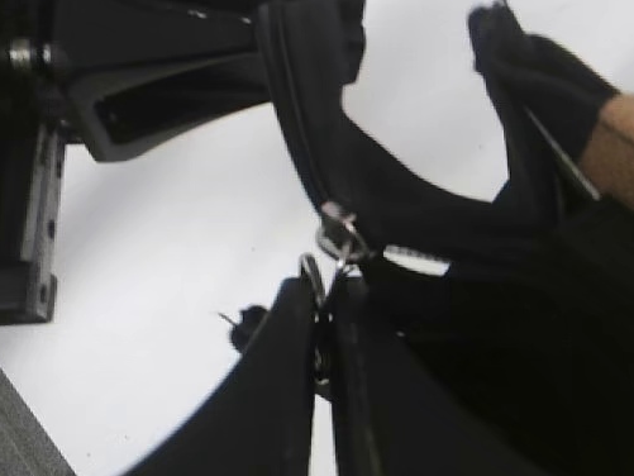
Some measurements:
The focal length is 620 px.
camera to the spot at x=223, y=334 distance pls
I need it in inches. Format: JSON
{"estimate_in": 12.9}
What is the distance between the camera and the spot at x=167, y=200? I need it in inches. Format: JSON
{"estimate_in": 14.2}
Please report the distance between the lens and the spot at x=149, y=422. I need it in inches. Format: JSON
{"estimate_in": 13.1}
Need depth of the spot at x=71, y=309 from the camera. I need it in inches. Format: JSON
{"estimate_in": 14.6}
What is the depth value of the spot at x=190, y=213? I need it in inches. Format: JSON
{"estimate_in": 13.9}
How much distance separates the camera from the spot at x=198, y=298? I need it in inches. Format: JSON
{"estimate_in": 13.3}
